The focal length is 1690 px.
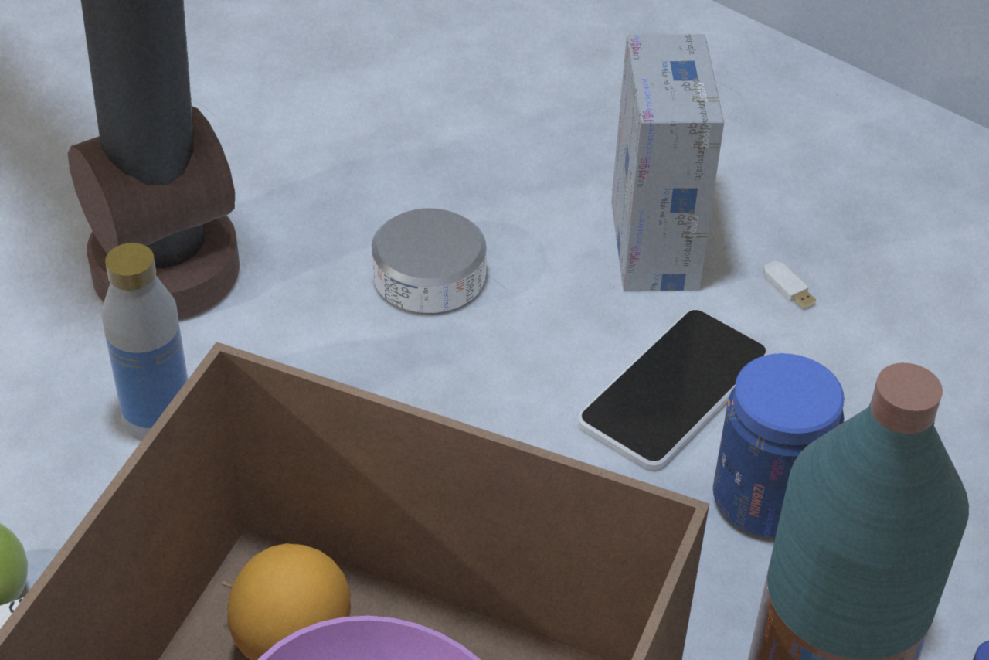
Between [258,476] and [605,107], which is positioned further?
[605,107]

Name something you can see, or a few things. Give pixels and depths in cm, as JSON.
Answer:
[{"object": "jar", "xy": [771, 435], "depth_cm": 103.3}, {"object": "bottle", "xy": [141, 338], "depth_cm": 107.7}]

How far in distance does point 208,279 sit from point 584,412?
28.9cm

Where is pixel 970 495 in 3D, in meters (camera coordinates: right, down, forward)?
(0.319, 0.111, 1.131)

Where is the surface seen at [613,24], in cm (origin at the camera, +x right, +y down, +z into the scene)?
(10.6, -27.2, 150.3)

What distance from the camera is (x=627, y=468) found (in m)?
1.141

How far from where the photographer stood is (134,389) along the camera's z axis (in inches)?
43.74

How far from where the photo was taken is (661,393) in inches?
46.41

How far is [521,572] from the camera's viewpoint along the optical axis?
3.294 feet

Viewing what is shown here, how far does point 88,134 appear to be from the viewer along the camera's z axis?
1.379 m

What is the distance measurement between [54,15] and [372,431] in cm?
70.2

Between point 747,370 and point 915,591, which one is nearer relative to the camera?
point 915,591

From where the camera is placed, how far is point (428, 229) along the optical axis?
49.39 inches

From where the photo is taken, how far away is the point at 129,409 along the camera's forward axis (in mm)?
1130

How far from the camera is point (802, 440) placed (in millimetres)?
1032

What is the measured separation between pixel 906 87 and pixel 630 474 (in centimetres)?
50.2

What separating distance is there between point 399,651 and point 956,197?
26.01 inches

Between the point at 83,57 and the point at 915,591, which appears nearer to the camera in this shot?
the point at 915,591
